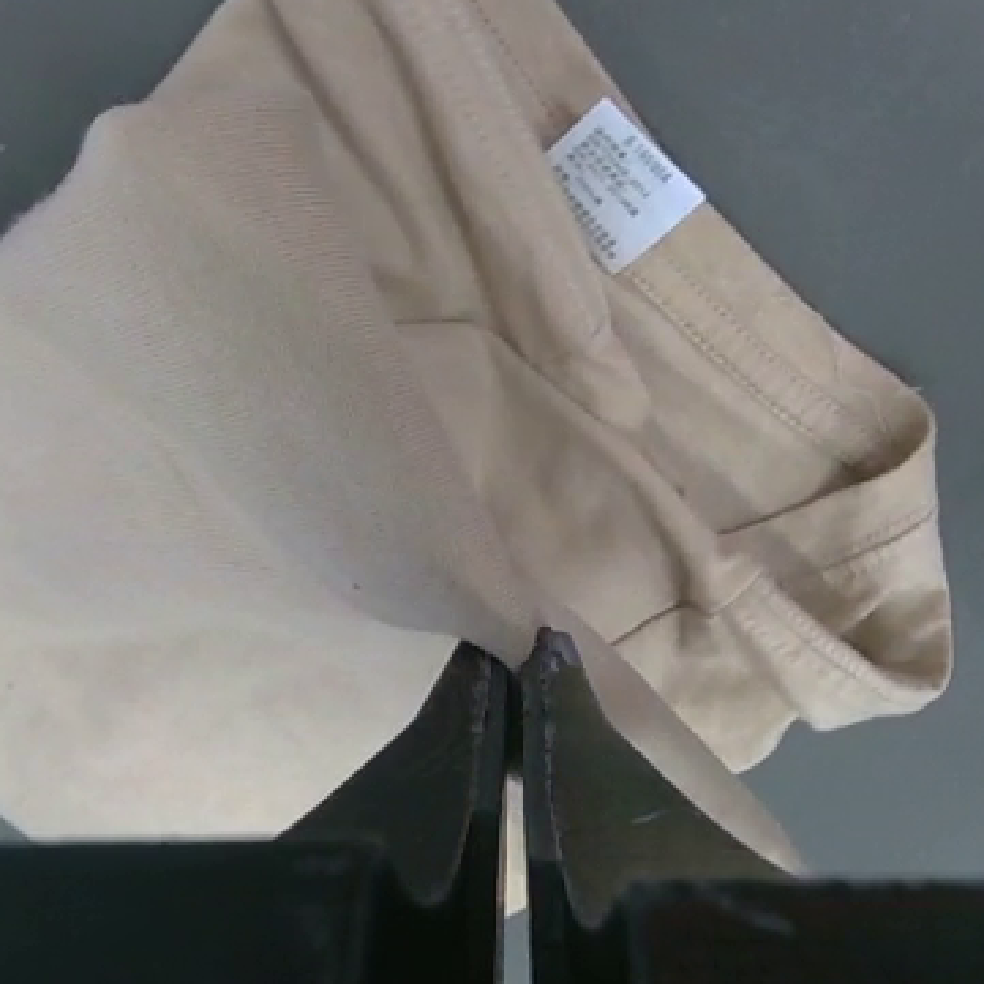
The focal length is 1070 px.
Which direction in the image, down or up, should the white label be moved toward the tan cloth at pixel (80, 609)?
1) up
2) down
2
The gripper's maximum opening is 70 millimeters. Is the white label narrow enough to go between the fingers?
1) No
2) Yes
2
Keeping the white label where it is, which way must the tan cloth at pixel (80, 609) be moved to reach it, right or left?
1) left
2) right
2
